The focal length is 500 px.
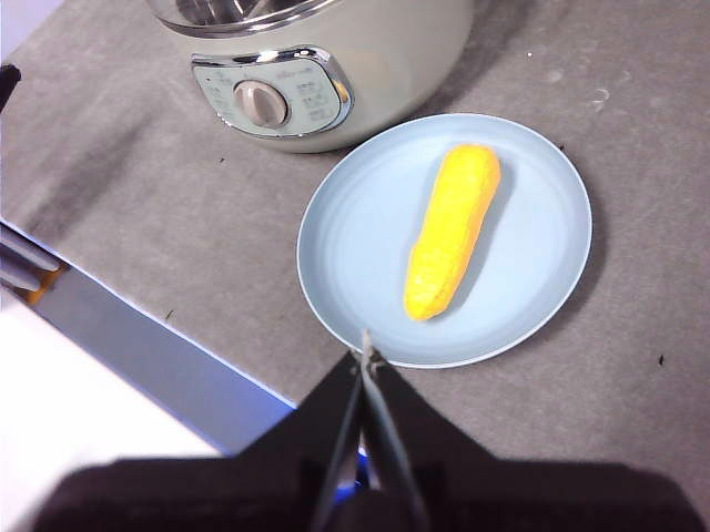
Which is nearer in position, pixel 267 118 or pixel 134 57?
pixel 267 118

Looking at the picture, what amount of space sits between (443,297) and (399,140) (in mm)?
147

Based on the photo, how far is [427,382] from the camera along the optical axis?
0.317 meters

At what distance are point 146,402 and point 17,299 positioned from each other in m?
0.202

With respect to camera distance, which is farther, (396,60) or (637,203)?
(396,60)

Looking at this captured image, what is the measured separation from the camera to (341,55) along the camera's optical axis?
341mm

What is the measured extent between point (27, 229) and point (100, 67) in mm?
239

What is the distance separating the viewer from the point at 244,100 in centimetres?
36.4

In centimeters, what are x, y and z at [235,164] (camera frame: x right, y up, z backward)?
(-11.9, 9.3, -46.7)

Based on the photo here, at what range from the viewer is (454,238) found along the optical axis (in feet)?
1.042

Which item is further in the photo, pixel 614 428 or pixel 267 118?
pixel 267 118

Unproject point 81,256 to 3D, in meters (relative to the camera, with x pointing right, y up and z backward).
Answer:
(-0.262, 0.007, -0.466)

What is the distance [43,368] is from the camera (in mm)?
422

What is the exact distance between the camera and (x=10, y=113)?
0.633 m

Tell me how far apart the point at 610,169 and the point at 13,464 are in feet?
1.632

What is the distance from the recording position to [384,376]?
0.366 ft

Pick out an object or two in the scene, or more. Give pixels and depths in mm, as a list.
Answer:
- corn (452, 228): 321 mm
- steamer (388, 65): 360 mm
- light-blue plate (344, 254): 374 mm

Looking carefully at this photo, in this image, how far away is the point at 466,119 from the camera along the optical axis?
0.380 meters
